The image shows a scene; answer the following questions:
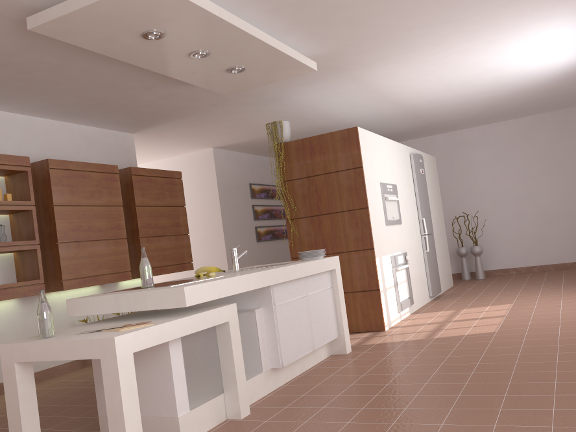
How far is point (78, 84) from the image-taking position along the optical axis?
15.7ft

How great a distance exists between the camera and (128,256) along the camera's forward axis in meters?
5.94

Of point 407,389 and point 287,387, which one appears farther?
point 287,387

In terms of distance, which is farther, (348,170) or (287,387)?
(348,170)

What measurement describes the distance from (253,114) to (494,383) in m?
4.31

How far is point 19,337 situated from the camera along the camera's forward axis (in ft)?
16.6

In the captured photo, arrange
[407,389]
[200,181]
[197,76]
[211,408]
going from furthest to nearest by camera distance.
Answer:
1. [200,181]
2. [197,76]
3. [407,389]
4. [211,408]

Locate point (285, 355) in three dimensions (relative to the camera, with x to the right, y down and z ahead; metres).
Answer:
(-0.01, 0.92, 3.79)

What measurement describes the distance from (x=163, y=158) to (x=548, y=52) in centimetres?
542

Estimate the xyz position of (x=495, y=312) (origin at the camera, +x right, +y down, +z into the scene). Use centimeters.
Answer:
(209, 97, 579)

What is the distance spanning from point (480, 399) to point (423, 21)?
2.84m

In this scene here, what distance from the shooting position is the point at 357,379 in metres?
3.77

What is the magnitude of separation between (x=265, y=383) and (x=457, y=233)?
6.87m

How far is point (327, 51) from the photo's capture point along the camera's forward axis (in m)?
4.83

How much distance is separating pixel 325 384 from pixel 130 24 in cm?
255

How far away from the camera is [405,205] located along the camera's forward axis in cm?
688

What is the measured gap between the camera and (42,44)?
12.8 feet

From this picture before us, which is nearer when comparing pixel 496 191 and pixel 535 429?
pixel 535 429

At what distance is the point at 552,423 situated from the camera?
2.54 meters

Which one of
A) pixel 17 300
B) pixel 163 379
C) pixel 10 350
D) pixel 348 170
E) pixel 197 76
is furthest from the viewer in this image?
pixel 348 170

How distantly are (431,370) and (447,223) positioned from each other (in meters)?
6.43

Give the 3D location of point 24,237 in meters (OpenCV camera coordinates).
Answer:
(-2.30, 0.19, 5.00)

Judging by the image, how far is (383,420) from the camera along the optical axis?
9.47ft
